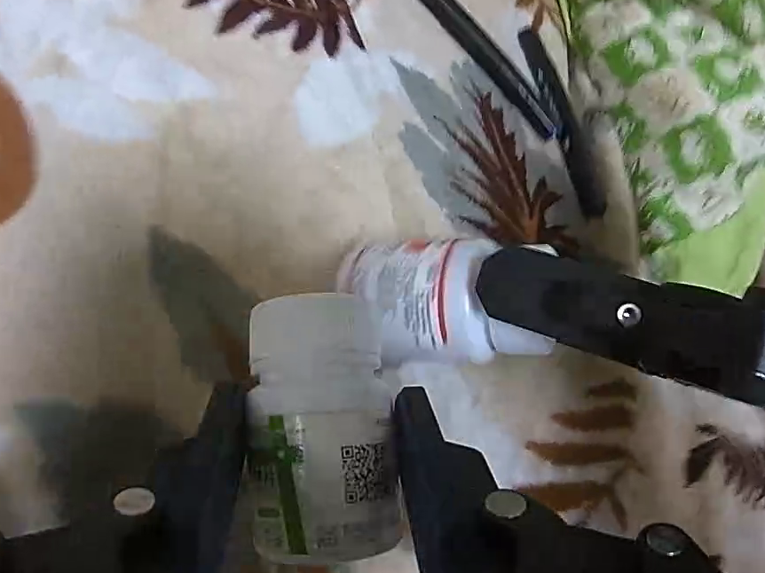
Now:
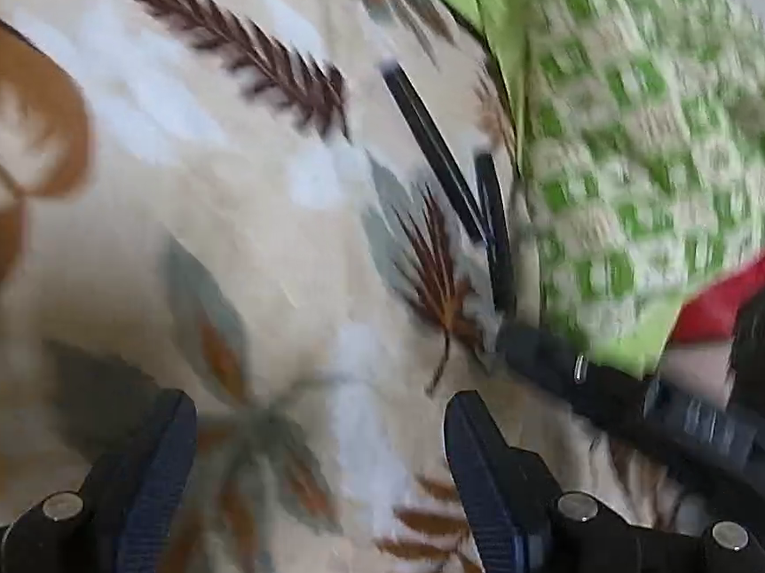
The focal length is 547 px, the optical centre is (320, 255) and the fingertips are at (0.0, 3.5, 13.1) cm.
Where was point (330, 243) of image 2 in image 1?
[366, 180]
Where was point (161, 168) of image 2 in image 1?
[126, 145]
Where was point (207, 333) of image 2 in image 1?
[224, 337]
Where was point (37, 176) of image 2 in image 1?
out of view
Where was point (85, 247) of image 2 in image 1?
[46, 272]
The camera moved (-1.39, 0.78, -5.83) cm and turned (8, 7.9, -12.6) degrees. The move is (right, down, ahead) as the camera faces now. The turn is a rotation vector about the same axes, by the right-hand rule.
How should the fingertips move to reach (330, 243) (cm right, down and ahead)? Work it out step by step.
In image 1: (366, 180)
Lens distortion: small
Corrected for the turn = (366, 180) rotated by (-8, -7.9, 12.6) degrees = (298, 260)
Parallax in x = 298 - 330 = -32 px
Pixels from centre = 298 - 320 = -22 px
Depth = (focal length * move right - pixels from centre * move ahead) / parallax = (547 * (-1.39) - (-22) * (-5.83)) / (-32) = (-760.33 - 128.26) / (-32) = -888.59 / (-32) = 27.8 cm
Right of the camera = (x - centre x) * depth / focal length = (330 - 320) * 27.8 / 547 = 0.5 cm
Down from the camera = (y - centre y) * depth / focal length = (243 - 255) * 27.8 / 547 = -0.6 cm
From the fingertips = (right, down, depth) - fingertips = (0.5, -0.6, 27.8) - (0.0, 3.5, 13.1) = (0.5, -4.1, 14.7) cm
Is that point where the fingertips would close? no
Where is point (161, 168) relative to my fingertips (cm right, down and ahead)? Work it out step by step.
In image 1: (126, 145)
Lens distortion: small
Corrected for the turn = (126, 145) rotated by (-8, -7.9, 12.6) degrees = (65, 169)
Parallax in x = 65 - 161 = -96 px
Pixels from centre = 65 - 320 = -255 px
Depth = (focal length * move right - pixels from centre * move ahead) / parallax = (547 * (-1.39) - (-255) * (-5.83)) / (-96) = (-760.33 - 1486.65) / (-96) = -2246.98 / (-96) = 23.4 cm
Right of the camera: about -7.1 cm
Down from the camera: about -3.9 cm
From the fingertips = (right, down, depth) - fingertips = (-7.1, -3.9, 23.4) - (0.0, 3.5, 13.1) = (-7.1, -7.4, 10.3) cm
Is that point where the fingertips would close? no
